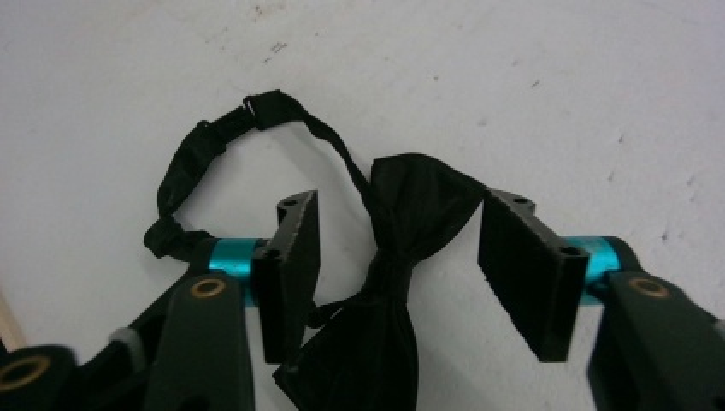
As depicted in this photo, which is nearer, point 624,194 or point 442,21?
point 624,194

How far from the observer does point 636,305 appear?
2.43 inches

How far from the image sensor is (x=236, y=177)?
0.164 metres

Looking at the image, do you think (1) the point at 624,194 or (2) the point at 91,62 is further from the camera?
(2) the point at 91,62

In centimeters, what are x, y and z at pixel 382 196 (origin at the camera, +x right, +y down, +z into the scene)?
(0.7, -0.3, 14.0)

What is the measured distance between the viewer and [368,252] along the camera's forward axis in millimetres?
145

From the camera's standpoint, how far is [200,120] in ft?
0.532

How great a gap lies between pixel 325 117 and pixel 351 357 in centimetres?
10.5

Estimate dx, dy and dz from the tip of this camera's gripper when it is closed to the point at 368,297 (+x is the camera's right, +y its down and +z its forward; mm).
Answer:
(-7, 24, 9)

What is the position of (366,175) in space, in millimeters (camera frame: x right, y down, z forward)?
(2, -12, 158)

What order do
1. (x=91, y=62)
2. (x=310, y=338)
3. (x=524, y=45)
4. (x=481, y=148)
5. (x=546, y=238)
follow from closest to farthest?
1. (x=546, y=238)
2. (x=310, y=338)
3. (x=481, y=148)
4. (x=524, y=45)
5. (x=91, y=62)

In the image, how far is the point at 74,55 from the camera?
0.207 metres

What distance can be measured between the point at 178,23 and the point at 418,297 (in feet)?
0.652

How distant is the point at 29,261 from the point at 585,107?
247 millimetres

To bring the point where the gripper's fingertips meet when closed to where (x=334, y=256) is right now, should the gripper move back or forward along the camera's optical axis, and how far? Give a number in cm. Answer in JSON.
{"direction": "forward", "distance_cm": 3.3}

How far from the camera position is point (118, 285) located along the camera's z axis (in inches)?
5.84

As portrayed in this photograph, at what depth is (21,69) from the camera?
0.206 meters

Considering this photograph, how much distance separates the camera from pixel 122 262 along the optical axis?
0.499 feet

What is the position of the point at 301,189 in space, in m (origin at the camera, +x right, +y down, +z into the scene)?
(-0.026, -0.007, 0.158)

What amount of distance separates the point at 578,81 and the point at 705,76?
52 millimetres

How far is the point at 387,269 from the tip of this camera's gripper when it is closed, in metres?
0.021

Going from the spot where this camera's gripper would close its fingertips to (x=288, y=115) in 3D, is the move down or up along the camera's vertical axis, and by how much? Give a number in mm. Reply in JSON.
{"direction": "up", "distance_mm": 48}

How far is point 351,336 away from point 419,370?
28 mm

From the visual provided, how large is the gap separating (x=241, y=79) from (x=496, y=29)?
0.129 metres

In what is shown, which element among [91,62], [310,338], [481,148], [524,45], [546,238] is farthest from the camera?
[91,62]

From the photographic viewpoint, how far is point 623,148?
5.95 inches

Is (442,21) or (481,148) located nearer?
(481,148)
